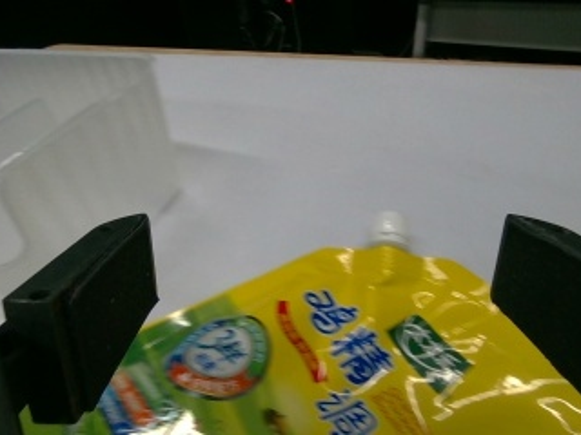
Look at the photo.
Q: Using depth, how far is pixel <331, 49> from the white cap at <389, 225>? Measure in centimetres. No need to be exact. Answer in JSON.
A: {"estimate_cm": 166}
Q: How far off is the pouch at <340, 354> from whoever took this picture? Measure in centimetres. No need to be exact. Answer in JSON.
A: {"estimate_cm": 16}
Q: Give me the range from the camera to the white cap at <389, 225>. Measure in centimetres. No need to be exact. Answer in JSON.
A: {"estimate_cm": 21}
Q: What depth does the camera see pixel <365, 122> at? Measure in centimetres. No need to be exact. Answer in JSON.
A: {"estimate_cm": 33}
Q: Pixel <331, 49> vs pixel <189, 417>: is the first one nearer the camera? Answer in JSON.
A: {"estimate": false}
Q: Which object, pixel <340, 100> or pixel <209, 283>, has more distance to the camera? Answer in JSON.
A: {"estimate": "pixel <340, 100>"}
